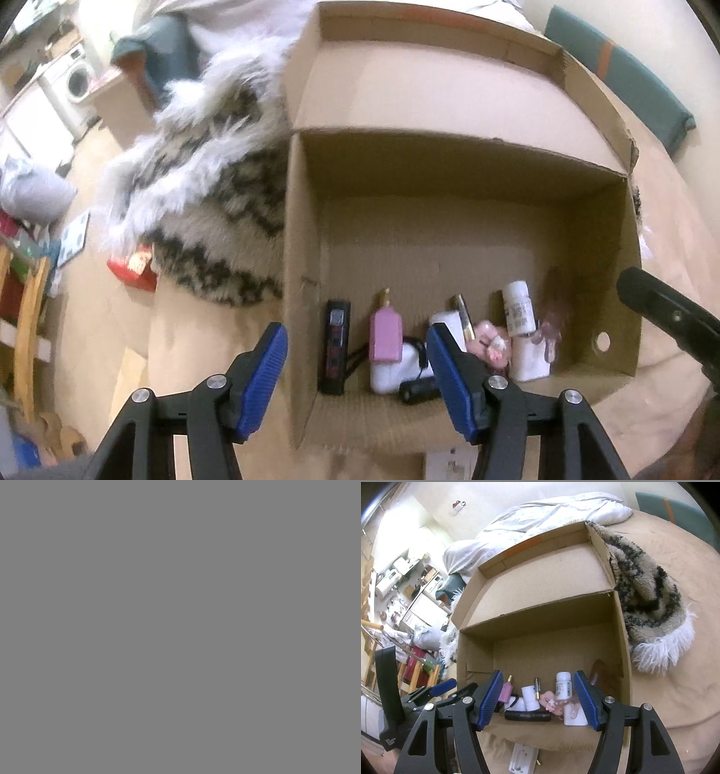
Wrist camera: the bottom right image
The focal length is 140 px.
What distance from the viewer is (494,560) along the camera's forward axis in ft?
0.962

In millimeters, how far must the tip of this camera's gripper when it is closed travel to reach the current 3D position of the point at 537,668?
140

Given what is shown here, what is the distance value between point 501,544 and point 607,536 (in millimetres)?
397

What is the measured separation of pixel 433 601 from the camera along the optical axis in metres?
2.099

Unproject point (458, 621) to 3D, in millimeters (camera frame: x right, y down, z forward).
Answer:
(-169, -34, 253)

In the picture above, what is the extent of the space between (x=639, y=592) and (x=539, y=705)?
278 mm

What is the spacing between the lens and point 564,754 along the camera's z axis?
0.571 ft

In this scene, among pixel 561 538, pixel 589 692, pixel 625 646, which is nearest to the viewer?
pixel 589 692

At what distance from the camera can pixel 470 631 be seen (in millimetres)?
251

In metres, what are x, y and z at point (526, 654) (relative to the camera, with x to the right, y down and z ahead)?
(-0.026, 0.034, 0.285)

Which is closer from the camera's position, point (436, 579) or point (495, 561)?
point (495, 561)

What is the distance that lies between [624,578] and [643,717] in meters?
0.225

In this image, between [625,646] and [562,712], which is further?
[562,712]

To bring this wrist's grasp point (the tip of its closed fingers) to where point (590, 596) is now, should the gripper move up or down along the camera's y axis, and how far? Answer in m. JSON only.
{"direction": "up", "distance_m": 0.084}

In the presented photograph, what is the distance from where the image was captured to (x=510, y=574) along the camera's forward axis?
10.70 inches

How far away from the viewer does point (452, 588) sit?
1.569ft

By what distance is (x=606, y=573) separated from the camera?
15.0cm

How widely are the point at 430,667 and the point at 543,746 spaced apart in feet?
5.412

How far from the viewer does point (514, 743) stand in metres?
0.222

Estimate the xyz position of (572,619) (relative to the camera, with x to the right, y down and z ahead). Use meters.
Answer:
(0.052, -0.029, 0.215)

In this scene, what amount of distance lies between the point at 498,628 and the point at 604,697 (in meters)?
0.214

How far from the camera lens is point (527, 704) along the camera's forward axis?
0.236 metres

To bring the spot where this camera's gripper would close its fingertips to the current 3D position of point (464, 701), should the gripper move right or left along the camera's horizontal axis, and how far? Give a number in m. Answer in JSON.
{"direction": "left", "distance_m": 0.048}

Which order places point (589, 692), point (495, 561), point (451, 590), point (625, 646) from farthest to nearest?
point (451, 590) → point (495, 561) → point (625, 646) → point (589, 692)

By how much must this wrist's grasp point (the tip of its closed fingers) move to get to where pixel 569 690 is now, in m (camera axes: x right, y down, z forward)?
(0.046, 0.047, 0.076)

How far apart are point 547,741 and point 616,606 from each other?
0.190 meters
